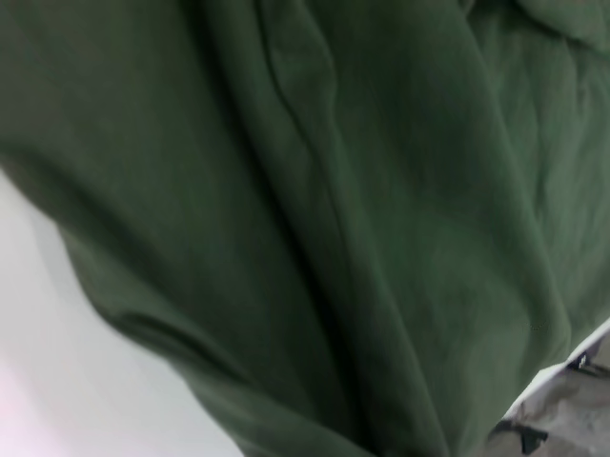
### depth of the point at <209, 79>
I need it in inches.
around 7 inches

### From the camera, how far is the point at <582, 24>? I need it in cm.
around 28 centimetres

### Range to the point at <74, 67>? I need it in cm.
around 15 centimetres

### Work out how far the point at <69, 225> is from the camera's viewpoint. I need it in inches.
around 6 inches

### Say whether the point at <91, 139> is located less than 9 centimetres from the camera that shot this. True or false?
false

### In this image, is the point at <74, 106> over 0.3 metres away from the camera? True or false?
false

